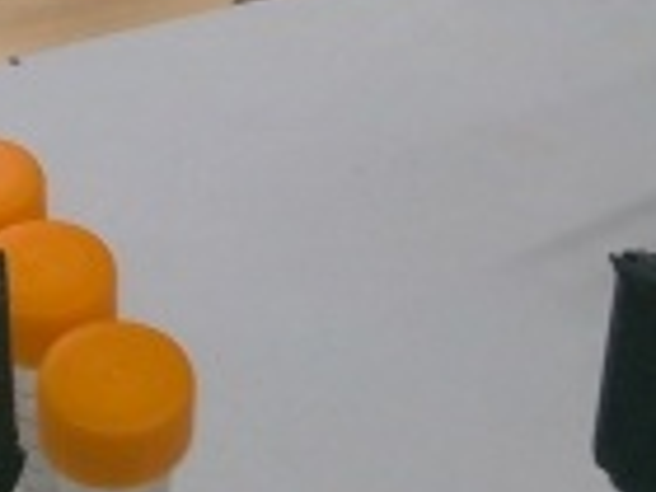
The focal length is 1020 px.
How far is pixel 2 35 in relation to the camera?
0.452m

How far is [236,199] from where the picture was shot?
354mm

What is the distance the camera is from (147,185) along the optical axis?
353 millimetres

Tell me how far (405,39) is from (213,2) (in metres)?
0.104

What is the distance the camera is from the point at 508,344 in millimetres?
323

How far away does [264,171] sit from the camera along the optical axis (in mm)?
369

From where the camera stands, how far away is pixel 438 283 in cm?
33.9

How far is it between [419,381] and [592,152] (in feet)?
0.497

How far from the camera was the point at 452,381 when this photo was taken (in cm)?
30.6

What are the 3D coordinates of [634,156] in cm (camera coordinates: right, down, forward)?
(11.6, -3.4, 41.2)

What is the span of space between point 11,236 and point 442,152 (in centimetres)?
26.9

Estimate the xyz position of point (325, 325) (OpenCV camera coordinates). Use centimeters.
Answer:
(-0.2, 2.5, 31.5)

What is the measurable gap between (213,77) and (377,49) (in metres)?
0.077

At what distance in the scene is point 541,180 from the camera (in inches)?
15.43

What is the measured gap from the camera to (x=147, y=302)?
0.310 m

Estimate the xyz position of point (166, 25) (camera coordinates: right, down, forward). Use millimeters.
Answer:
(-70, -94, 436)
